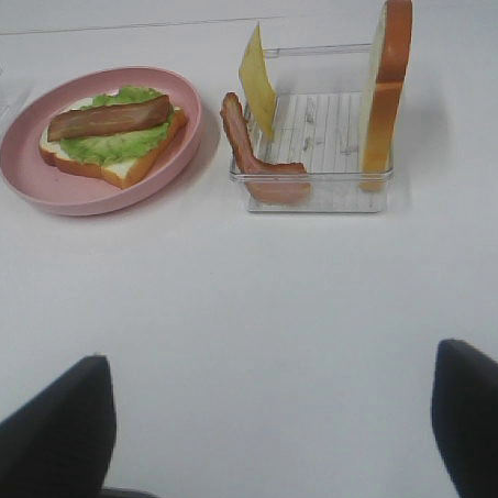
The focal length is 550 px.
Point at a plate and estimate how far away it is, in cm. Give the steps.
Pixel: (58, 192)
Opposite edges: (5, 180), (200, 102)
Size in pixels = √((200 − 5)² + (180 − 102)²) = 210 px
Actual size ≈ 19.9 cm
Distance from the camera = focal length × actual size / size in pixels = 550 × 19.9 / 210 = 52.1 cm
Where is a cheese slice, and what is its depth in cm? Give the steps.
Pixel: (261, 98)
Opposite edges: (247, 44), (270, 139)
Size in pixels = √((270 − 247)² + (139 − 44)²) = 98 px
Actual size ≈ 9.0 cm
Distance from the camera = focal length × actual size / size in pixels = 550 × 9.0 / 98 = 50.5 cm
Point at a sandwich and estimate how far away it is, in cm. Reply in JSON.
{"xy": [110, 137], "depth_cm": 53.4}
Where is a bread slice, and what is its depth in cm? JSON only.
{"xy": [126, 173], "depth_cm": 50.6}
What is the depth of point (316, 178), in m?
0.439
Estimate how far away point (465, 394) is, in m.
0.102
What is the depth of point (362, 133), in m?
0.469
